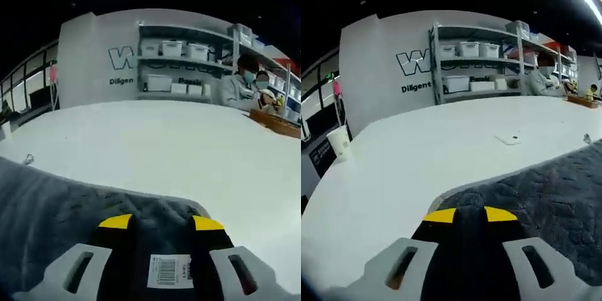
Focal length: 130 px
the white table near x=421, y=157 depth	23.2cm
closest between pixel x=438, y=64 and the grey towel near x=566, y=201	the grey towel near x=566, y=201
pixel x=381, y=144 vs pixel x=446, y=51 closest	pixel x=381, y=144
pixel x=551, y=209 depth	9.3cm
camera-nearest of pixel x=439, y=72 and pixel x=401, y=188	pixel x=401, y=188
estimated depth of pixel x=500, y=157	19.7cm
